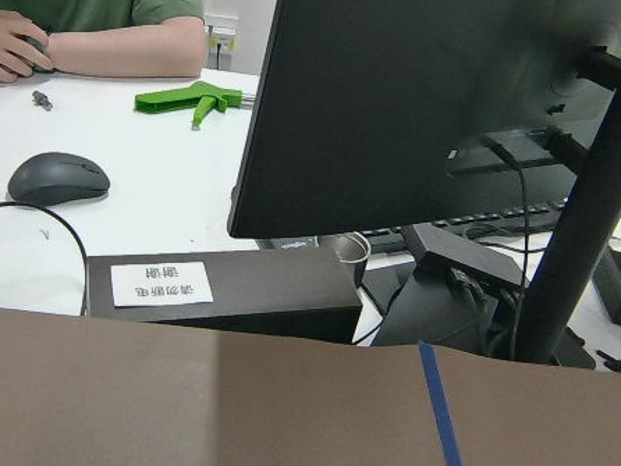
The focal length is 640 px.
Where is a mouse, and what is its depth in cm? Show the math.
Pixel: (52, 178)
Edges: (7, 186), (101, 169)
Size in the image = sqrt((101 - 7)**2 + (186 - 169)**2) = 96 px
True size ~ 10.3 cm
Depth = focal length * true size / size in the image = 640 * 10.3 / 96 = 68.7 cm
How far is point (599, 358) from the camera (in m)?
0.633
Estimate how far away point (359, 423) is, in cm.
40.3
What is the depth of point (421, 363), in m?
0.451
